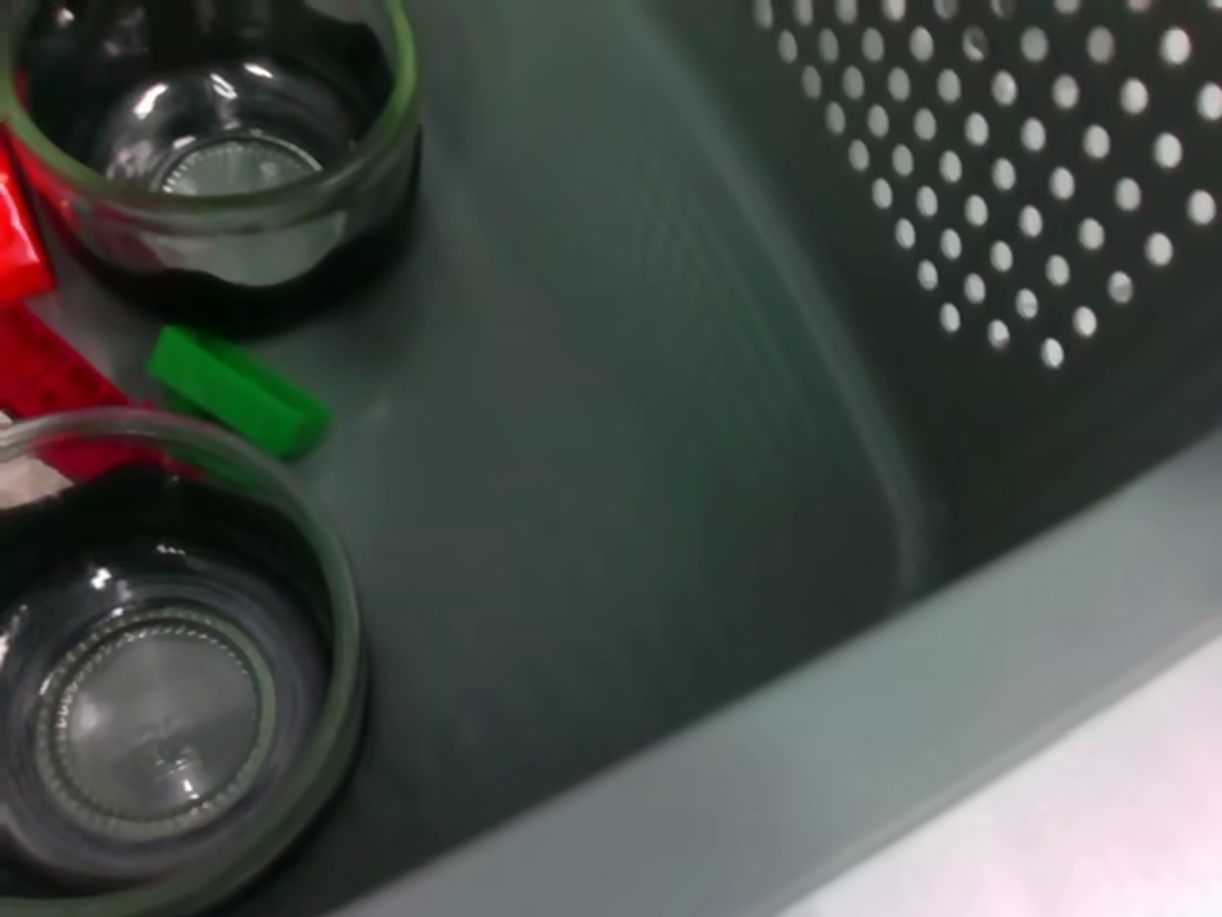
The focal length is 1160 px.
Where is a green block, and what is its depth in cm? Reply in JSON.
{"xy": [239, 392], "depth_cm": 21.9}
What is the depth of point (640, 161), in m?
0.272
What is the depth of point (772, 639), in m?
0.230
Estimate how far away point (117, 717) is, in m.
0.202
